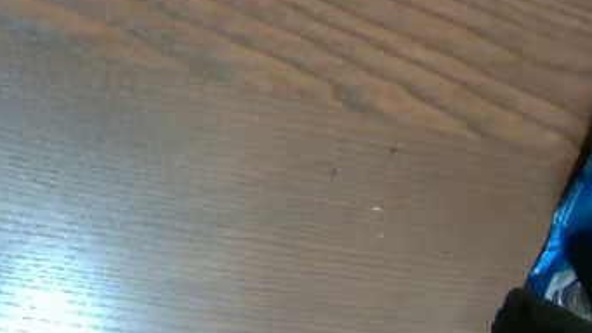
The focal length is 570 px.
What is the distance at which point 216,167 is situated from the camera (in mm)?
292

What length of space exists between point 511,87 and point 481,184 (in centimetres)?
6.1

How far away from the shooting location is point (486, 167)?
0.36 metres

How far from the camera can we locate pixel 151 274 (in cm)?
29.7

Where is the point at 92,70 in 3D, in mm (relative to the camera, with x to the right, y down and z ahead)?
(-96, -45, 253)

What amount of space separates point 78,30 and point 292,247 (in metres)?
0.17

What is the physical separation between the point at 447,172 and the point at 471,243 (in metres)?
0.06

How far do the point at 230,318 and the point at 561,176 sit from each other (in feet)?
0.76

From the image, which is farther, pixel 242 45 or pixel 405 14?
pixel 405 14

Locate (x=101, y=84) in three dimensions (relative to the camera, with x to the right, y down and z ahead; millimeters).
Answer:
(-92, -39, 256)

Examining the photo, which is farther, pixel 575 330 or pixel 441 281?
pixel 441 281

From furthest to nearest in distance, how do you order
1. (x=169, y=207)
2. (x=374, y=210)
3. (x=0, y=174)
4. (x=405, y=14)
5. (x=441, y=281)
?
(x=441, y=281), (x=374, y=210), (x=405, y=14), (x=169, y=207), (x=0, y=174)

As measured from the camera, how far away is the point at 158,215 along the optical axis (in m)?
0.29

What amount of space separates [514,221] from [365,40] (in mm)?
164

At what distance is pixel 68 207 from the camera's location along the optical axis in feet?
0.88

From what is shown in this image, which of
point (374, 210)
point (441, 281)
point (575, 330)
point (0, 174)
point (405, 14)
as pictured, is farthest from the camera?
point (441, 281)

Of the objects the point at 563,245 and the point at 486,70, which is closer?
the point at 486,70

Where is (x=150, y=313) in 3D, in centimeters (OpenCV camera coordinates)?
(-7.9, 7.9, 30.3)

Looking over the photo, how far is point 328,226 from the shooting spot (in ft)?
1.08

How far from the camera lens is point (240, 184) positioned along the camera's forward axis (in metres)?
0.30

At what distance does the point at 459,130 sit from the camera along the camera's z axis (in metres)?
0.35

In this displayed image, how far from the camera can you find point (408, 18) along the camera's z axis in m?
0.31

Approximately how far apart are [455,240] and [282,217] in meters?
0.12
